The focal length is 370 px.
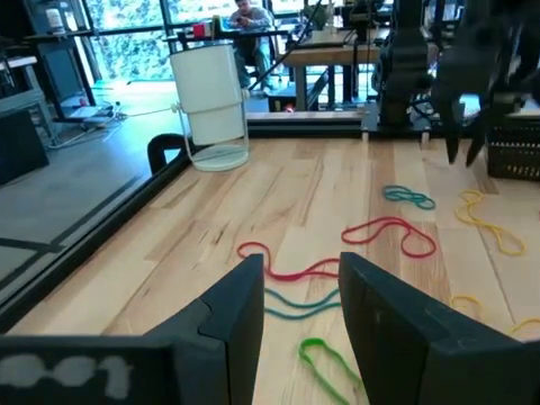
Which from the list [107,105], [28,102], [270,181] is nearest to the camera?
[270,181]

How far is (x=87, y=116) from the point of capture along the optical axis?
4.109 metres

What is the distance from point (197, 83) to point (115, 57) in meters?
4.667

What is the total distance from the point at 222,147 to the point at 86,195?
7.383 feet

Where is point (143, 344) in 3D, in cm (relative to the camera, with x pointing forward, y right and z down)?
(3.6, -1.2, 1.4)

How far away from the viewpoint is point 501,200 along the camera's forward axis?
0.466 m

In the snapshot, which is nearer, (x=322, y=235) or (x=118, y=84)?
(x=322, y=235)

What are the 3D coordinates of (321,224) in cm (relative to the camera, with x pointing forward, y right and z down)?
(45.9, 6.4, 2.8)

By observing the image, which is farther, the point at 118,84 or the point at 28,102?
the point at 118,84

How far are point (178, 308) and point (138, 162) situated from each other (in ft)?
9.564

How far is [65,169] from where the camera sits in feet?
10.075

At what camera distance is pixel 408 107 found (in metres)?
0.677

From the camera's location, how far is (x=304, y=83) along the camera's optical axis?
2.046m

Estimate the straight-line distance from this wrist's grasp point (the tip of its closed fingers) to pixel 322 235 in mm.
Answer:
331

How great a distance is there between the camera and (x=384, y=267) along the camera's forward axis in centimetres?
37.5

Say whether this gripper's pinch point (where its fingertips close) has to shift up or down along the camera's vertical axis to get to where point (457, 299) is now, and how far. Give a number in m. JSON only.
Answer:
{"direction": "down", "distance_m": 0.068}

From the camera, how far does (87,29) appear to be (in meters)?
4.219

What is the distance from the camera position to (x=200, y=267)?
0.404 m

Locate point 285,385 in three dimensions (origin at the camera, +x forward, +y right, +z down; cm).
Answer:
(26.9, 1.1, 13.6)

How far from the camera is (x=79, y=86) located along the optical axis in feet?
14.517

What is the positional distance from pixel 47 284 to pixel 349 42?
193.9cm

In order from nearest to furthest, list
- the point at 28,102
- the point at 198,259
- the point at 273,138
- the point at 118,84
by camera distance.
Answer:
the point at 198,259, the point at 273,138, the point at 28,102, the point at 118,84

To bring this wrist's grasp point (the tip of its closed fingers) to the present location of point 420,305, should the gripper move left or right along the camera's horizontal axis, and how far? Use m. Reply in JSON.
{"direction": "right", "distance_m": 0.019}

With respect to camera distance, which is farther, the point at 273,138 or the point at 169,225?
the point at 273,138

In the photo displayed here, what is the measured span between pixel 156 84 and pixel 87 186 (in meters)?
2.399

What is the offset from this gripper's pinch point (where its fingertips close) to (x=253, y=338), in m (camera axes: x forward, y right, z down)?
(-0.029, -0.014, 0.010)

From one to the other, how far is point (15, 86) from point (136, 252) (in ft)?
12.375
